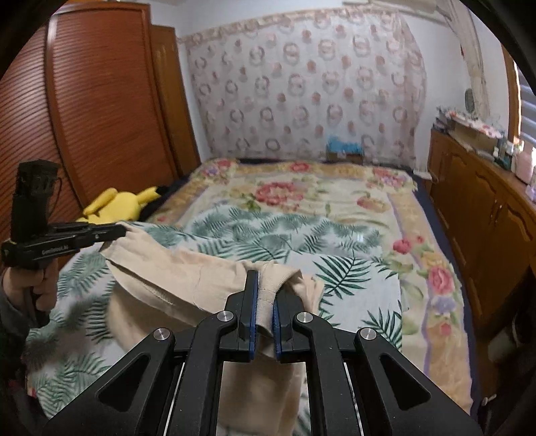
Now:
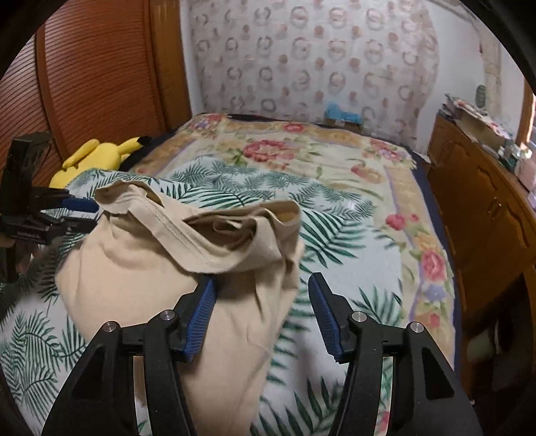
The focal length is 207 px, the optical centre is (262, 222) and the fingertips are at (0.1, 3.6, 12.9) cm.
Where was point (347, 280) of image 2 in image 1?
[359, 307]
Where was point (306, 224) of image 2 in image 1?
[323, 268]
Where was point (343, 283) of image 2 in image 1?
[355, 309]
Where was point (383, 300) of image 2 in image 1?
[387, 317]
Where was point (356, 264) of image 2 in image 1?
[365, 294]
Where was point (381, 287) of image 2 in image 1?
[385, 308]
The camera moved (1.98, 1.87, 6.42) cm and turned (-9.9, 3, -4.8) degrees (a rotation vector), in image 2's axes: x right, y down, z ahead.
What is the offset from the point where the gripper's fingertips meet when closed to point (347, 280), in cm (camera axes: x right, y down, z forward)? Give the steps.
Same point in image 1: (359, 307)
Lens distortion: too large to triangulate
Depth by eye ~ 16.7 cm
Right of the camera ~ 7.6 cm
Down from the camera ~ 5.1 cm
Offset = (right, down, depth) - fingertips = (7.6, 5.1, 16.7) - (0.1, 3.6, 12.9) = (7.5, 1.5, 3.8) cm
Would closing now pinch that exact spot? no
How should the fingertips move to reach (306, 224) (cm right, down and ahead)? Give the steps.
Same point in image 1: (323, 268)
Lens distortion: too large to triangulate
Depth by eye ~ 21.5 cm
Right of the camera ~ 4.7 cm
Down from the camera ~ 0.3 cm
Offset = (right, down, depth) - fingertips = (4.7, 0.3, 21.5) - (0.1, 3.6, 12.9) = (4.6, -3.3, 8.6) cm
Would closing now pinch that exact spot? no
